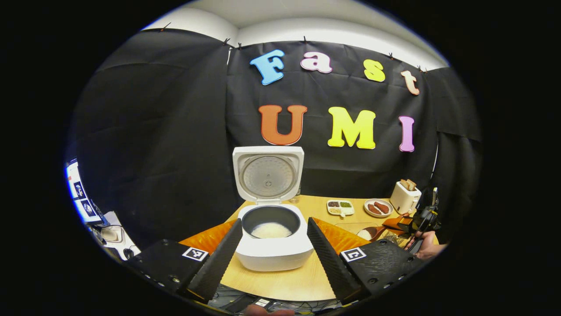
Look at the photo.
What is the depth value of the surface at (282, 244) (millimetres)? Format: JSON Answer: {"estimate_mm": 274}
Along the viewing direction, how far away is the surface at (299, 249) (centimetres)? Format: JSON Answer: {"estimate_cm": 25.2}
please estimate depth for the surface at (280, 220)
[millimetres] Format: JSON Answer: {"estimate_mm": 490}
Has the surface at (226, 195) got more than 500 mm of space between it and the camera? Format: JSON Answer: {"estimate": true}
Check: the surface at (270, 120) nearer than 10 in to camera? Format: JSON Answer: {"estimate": false}
